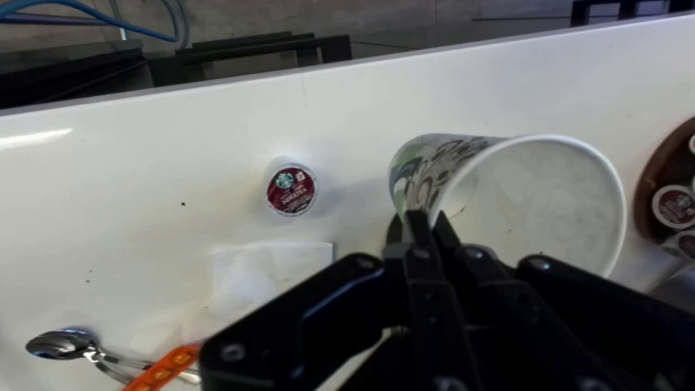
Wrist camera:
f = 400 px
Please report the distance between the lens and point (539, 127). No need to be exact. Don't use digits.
Four hundred thirty-four millimetres
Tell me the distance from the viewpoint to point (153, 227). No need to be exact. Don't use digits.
Three hundred sixty-one millimetres
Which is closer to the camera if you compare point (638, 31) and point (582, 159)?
Point (582, 159)
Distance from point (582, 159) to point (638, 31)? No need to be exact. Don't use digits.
Three hundred fifty-three millimetres
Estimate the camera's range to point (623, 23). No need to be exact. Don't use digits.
Four hundred twenty millimetres
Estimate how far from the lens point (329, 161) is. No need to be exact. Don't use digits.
Three hundred eighty-three millimetres
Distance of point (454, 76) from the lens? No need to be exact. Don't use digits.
Three hundred eighty-five millimetres
